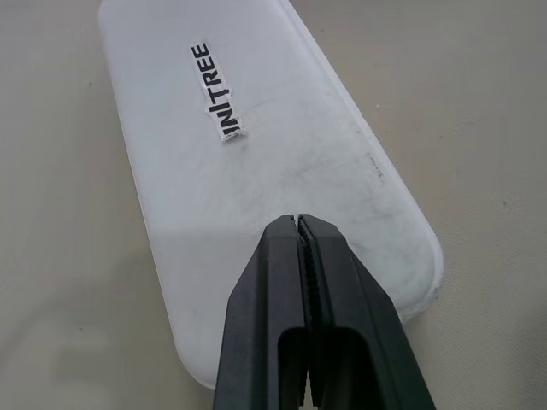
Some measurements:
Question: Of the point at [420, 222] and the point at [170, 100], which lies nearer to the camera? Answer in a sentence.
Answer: The closer one is the point at [420, 222].

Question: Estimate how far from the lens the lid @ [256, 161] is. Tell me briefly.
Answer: Maybe 11 centimeters.

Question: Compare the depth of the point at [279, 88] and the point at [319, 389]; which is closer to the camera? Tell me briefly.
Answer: The point at [319, 389], I think.

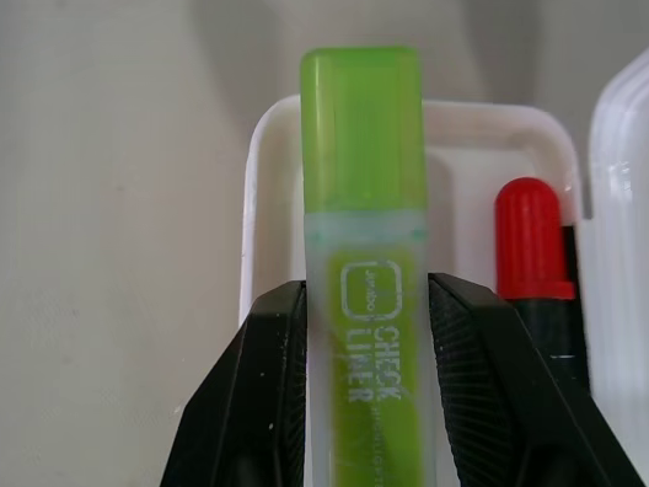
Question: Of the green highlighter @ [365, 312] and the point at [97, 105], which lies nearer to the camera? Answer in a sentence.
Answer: The closer one is the green highlighter @ [365, 312].

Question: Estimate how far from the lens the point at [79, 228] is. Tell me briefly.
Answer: Maybe 15 centimeters.

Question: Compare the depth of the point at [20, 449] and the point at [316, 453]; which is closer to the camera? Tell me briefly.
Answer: The point at [316, 453], I think.

